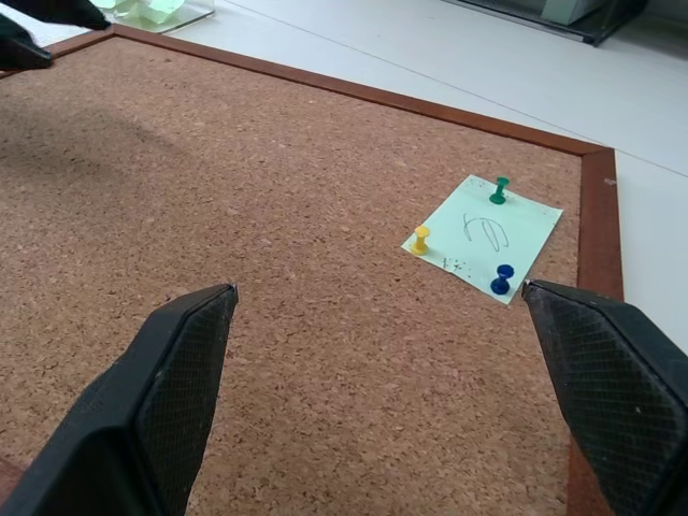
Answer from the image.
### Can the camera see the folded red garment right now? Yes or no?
No.

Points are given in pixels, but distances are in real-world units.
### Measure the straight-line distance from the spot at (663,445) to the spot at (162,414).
0.072 metres.

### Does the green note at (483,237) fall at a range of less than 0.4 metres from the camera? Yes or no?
Yes.

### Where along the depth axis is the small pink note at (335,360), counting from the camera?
Not found.

